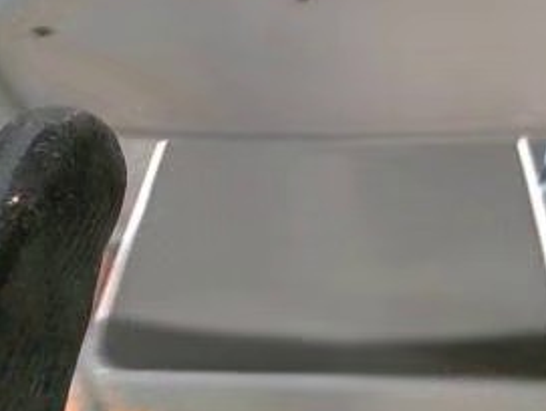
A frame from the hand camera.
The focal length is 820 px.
Q1. Measure the straight-line distance from the white folding chair @ [335, 37] to the spot at [135, 377].
A1. approximately 0.325 m

Q2. Say how far the spot at [71, 172] is from the spot at [135, 285].
A2. approximately 0.594 m

Q3. I'd like to know the distance between the spot at [178, 85] and the spot at [55, 178].
A3. approximately 0.368 m

Q4. Where along the depth axis is the spot at [135, 377], counting from the camera?
A4. approximately 0.609 m

Q5. Find the depth of the white folding chair @ [335, 37].
A5. approximately 0.399 m

Q6. Estimate how far from the lens the spot at [178, 85] is.
A6. approximately 0.446 m

Q7. From where this photo was taken, how far away is the spot at [218, 43]?
A7. approximately 0.407 m

